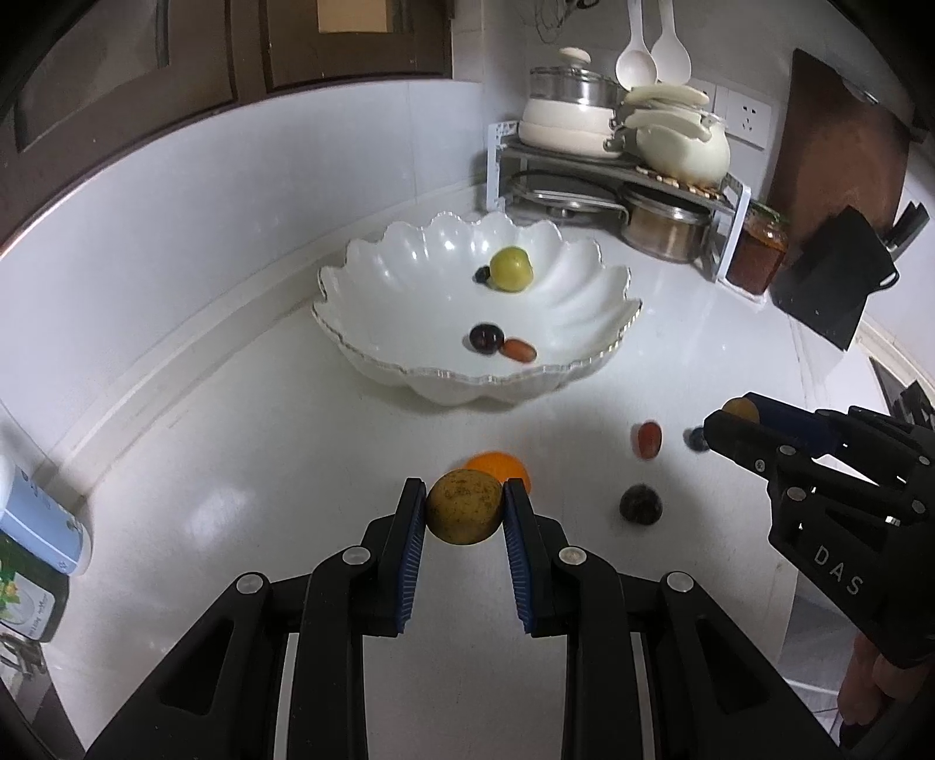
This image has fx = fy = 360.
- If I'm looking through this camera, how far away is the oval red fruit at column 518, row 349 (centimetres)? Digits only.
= 29.6
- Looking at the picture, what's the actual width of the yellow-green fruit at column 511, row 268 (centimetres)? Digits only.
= 4.6
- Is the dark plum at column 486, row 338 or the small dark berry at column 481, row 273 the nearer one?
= dark plum
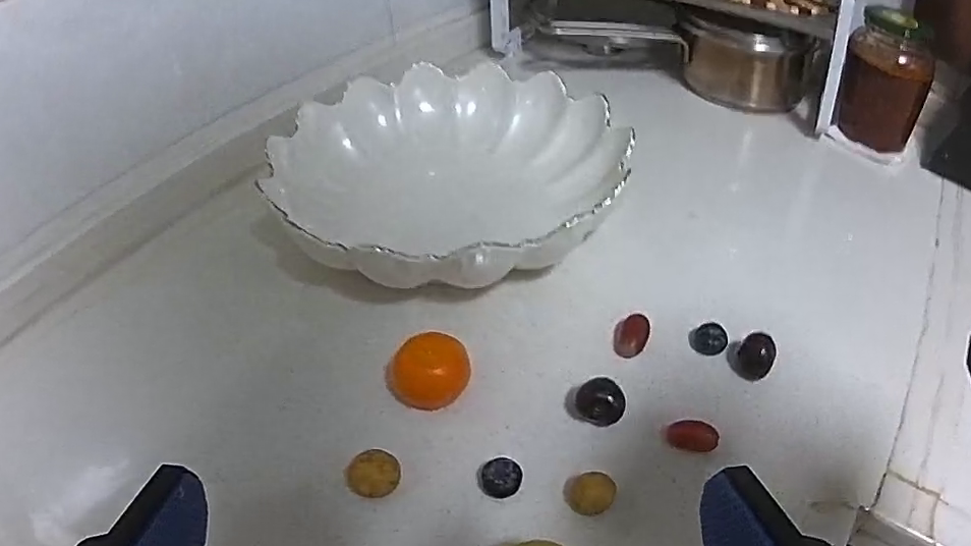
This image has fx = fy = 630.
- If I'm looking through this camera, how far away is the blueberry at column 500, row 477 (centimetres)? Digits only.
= 31.3
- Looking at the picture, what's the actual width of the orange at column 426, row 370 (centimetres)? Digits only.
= 4.9
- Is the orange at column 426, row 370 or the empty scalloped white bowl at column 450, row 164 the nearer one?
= orange
